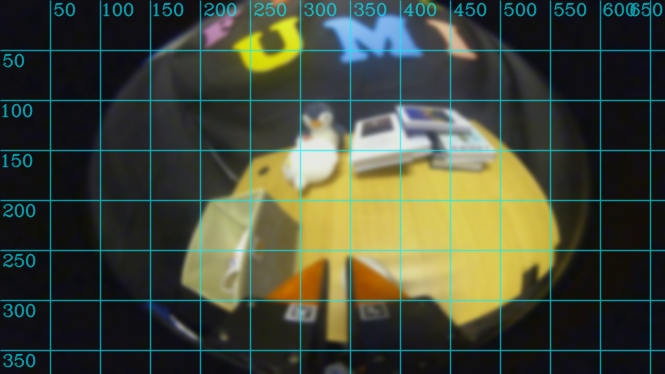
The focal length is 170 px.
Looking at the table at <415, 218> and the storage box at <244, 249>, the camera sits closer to the storage box.
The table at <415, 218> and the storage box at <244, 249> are 34.8 cm apart.
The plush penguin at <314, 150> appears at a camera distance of 47.9 cm.
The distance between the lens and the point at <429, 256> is 28.7 cm.
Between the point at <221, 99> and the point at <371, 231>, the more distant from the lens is the point at <221, 99>.
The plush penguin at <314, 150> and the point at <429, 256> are 43.0 cm apart.
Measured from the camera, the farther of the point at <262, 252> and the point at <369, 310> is the point at <262, 252>.
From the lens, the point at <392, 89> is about 55.5 cm away.
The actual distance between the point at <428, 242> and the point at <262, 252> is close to 32.4 cm.
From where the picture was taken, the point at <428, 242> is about 30.7 cm away.
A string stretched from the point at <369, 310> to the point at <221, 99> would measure 103.0 cm.
